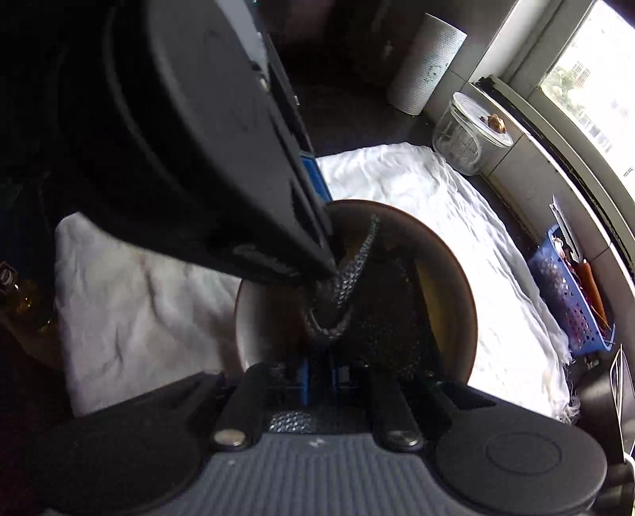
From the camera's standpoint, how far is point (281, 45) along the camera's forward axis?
343mm

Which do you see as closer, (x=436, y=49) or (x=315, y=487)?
(x=315, y=487)

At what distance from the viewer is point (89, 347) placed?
133 millimetres

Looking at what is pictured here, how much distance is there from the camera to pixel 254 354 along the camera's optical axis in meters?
0.13

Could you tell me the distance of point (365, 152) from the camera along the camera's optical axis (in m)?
0.29

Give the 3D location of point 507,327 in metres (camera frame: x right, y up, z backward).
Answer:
(0.177, -0.044, -0.233)

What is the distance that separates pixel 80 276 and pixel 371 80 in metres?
0.52

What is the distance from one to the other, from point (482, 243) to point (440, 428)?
27.5 centimetres

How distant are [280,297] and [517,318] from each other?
245 millimetres

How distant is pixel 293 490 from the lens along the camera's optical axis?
0.136 feet

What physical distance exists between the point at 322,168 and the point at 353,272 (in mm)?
173

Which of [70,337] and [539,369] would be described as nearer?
[70,337]

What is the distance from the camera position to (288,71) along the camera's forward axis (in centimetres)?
36.6

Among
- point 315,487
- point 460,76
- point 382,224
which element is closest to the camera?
point 315,487

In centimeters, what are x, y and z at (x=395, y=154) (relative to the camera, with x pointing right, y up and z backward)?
(9.1, 14.5, -31.2)

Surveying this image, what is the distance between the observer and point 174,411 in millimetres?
61

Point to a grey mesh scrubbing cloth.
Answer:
[341,289]

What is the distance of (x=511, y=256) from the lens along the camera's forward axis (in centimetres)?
28.5

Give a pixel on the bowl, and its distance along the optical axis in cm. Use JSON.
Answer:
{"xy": [444, 278], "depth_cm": 10.5}
